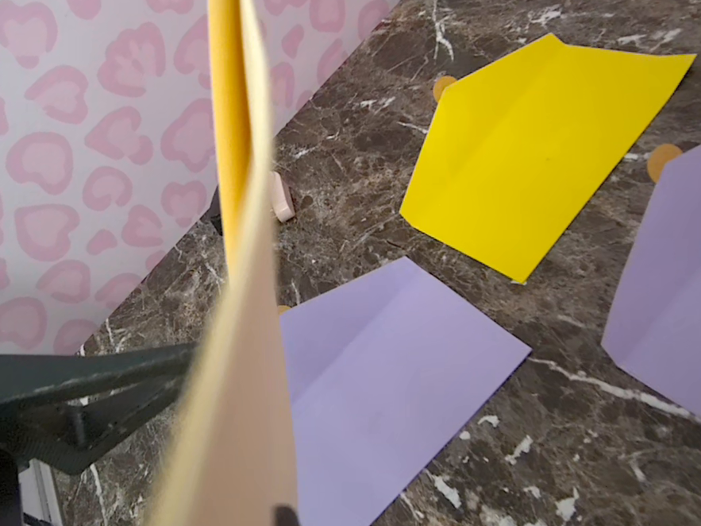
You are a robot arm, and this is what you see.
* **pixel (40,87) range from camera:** 519 mm
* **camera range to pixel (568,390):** 369 mm
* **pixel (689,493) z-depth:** 319 mm
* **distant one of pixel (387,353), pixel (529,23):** pixel (529,23)
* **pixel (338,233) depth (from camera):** 528 mm
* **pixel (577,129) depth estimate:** 468 mm
